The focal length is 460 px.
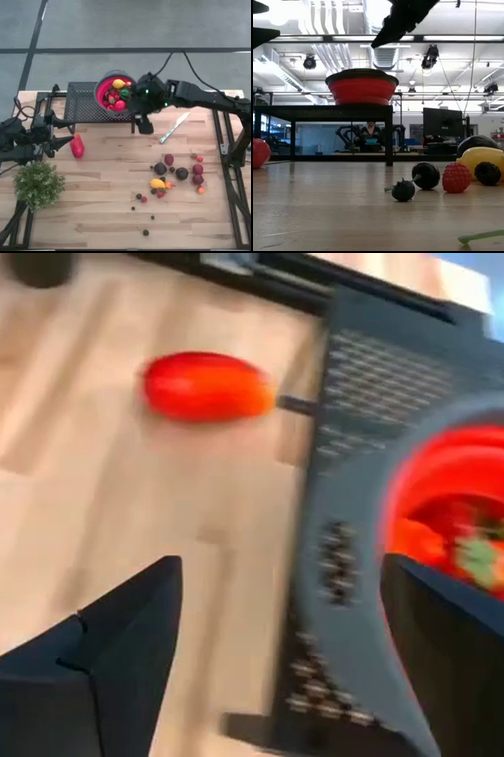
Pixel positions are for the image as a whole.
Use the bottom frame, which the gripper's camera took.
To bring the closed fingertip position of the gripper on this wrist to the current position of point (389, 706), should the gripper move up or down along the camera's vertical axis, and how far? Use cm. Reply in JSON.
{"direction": "down", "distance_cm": 4.7}

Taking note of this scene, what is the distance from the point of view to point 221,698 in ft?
1.096

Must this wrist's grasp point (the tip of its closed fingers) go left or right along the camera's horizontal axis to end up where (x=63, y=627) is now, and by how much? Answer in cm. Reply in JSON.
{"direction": "left", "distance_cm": 3.9}

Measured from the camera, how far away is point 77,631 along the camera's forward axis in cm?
6.8

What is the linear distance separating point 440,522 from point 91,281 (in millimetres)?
414

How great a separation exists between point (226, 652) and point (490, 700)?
29.8 cm

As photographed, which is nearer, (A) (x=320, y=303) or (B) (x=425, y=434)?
(B) (x=425, y=434)

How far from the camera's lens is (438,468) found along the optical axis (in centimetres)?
23.2

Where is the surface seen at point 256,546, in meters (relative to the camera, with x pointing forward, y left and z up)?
(0.388, -0.004, -0.035)

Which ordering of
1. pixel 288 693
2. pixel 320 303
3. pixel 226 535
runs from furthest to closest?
pixel 320 303 > pixel 226 535 > pixel 288 693

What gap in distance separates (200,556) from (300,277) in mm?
343

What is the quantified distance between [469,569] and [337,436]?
0.372 ft

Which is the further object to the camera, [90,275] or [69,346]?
[90,275]

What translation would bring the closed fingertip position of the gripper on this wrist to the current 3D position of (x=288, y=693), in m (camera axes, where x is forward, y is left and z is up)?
(0.108, -0.008, -0.072)

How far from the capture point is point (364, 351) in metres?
0.320

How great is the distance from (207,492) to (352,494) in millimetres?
234

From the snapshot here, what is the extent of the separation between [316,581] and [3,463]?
308 mm

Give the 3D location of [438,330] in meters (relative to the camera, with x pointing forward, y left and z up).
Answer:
(0.349, -0.144, 0.134)

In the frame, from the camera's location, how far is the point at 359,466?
182 millimetres

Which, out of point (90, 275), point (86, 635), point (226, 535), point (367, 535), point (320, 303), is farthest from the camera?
point (320, 303)

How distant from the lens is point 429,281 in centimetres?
59.0

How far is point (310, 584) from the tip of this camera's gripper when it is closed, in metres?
0.050

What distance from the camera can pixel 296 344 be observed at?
49.0 centimetres

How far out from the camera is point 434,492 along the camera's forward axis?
24.5 cm

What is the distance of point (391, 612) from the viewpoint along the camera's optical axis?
0.101 metres

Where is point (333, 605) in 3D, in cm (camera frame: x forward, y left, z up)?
(15.6, -2.8, -3.4)

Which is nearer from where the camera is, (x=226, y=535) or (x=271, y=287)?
(x=226, y=535)
